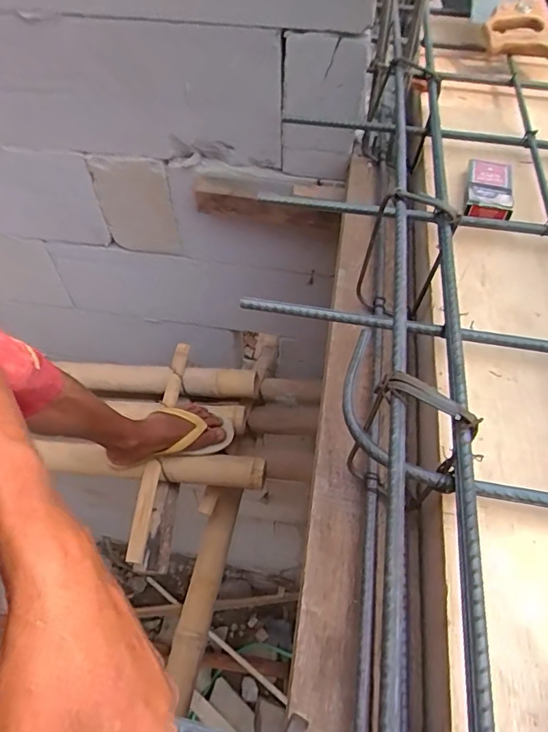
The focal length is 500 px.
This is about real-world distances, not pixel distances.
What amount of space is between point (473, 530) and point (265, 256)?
0.720m

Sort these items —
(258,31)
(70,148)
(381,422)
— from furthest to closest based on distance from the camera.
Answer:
(70,148) > (258,31) > (381,422)

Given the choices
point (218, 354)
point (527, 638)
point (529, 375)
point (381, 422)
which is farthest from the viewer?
point (218, 354)

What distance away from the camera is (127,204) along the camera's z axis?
86.5cm

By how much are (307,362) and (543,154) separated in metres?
0.617

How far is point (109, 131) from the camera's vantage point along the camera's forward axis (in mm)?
760

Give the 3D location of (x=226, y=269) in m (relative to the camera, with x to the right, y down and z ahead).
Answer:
(-0.090, -0.182, 0.940)

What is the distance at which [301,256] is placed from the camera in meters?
0.895

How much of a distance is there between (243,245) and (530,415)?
623 millimetres

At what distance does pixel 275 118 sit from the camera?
0.705 meters

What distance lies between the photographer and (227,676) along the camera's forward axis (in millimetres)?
2426

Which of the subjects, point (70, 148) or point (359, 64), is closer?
point (359, 64)

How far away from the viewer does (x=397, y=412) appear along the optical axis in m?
0.314

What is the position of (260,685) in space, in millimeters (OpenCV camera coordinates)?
(-64, 1521, 2380)

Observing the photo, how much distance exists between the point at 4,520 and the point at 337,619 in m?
0.265

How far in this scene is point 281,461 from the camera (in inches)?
42.04

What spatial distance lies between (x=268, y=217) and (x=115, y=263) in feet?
1.234

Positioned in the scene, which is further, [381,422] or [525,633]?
[381,422]

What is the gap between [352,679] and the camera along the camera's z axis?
0.352 meters

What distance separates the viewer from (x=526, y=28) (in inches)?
28.00

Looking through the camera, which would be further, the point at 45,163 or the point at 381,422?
the point at 45,163

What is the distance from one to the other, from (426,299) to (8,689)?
1.505ft

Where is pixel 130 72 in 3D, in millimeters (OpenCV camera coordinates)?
(-196, -401, 682)
